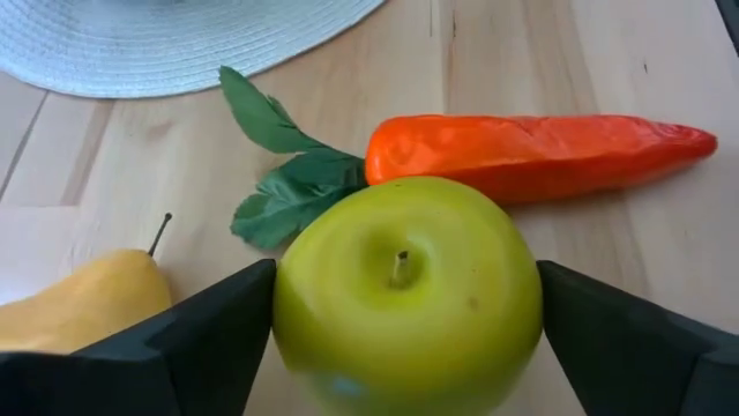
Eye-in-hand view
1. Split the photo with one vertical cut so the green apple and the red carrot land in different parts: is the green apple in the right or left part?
left
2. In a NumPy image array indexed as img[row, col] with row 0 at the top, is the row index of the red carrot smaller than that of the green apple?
yes
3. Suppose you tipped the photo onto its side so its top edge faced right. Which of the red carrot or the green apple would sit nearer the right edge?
the red carrot
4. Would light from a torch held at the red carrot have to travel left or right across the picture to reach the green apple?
left
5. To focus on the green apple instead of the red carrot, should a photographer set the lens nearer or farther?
nearer
